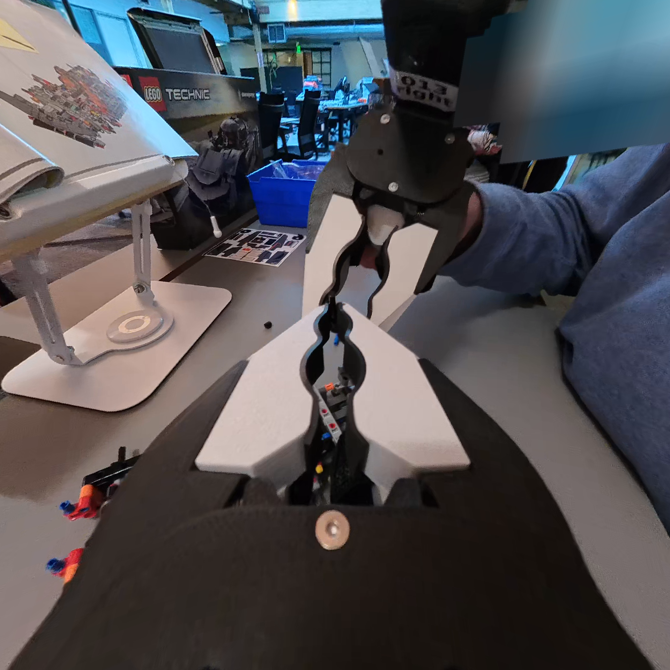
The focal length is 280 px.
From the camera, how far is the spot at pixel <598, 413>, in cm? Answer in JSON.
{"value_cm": 25.2}

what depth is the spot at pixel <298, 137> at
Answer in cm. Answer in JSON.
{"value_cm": 291.5}

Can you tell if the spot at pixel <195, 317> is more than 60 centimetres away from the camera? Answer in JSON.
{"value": false}

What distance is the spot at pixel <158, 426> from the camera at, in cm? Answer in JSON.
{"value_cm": 26.1}

